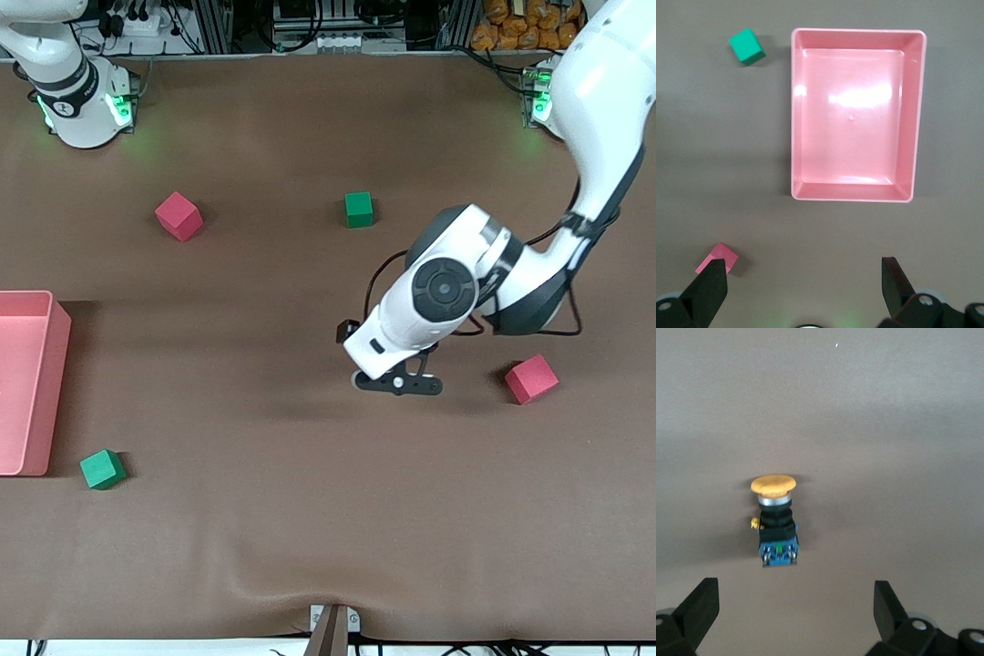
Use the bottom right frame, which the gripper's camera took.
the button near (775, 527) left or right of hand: left
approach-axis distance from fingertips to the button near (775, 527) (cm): 7
